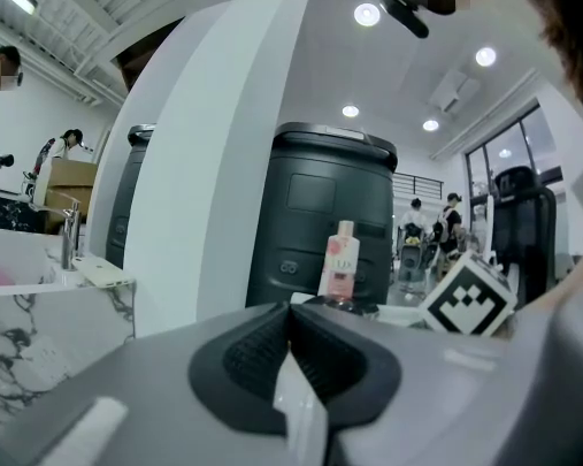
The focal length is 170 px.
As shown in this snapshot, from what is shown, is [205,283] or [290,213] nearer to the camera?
[205,283]

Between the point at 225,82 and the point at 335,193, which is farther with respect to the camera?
the point at 335,193

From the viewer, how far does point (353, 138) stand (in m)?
0.516

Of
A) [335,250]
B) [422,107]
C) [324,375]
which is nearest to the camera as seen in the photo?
[324,375]

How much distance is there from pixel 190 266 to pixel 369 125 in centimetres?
659.3

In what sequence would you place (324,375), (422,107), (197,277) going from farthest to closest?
(422,107) > (197,277) > (324,375)

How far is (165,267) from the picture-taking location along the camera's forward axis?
0.269 m

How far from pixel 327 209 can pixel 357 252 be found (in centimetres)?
24.0

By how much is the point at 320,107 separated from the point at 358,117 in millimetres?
1300

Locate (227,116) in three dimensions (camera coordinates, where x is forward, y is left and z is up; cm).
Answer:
(26.5, 11.8, 21.2)

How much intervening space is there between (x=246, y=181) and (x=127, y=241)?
0.976 feet

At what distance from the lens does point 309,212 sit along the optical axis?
56.0 cm

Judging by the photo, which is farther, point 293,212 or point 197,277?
point 293,212

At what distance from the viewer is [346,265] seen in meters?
0.340

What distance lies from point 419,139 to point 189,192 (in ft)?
24.626

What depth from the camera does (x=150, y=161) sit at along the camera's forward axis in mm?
283

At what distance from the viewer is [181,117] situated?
278 millimetres

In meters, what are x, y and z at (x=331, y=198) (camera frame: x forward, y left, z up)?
(0.564, -0.135, 0.114)

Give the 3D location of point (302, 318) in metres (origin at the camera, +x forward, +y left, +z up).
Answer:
(0.096, -0.007, -0.049)

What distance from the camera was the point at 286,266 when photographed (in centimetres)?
55.6

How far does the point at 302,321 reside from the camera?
0.314 ft

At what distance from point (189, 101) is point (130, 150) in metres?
0.827

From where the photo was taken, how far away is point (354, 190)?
570mm
